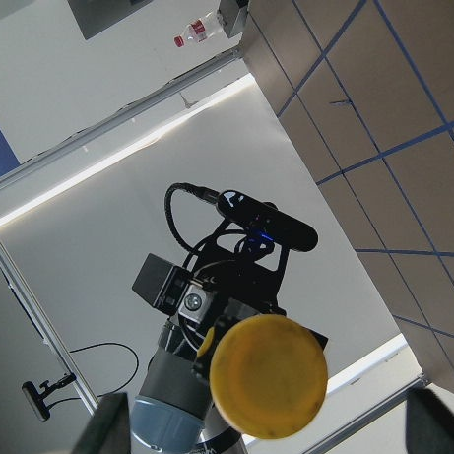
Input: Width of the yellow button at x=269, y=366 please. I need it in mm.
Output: 39 mm
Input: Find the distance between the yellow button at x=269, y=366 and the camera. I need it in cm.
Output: 15.2 cm
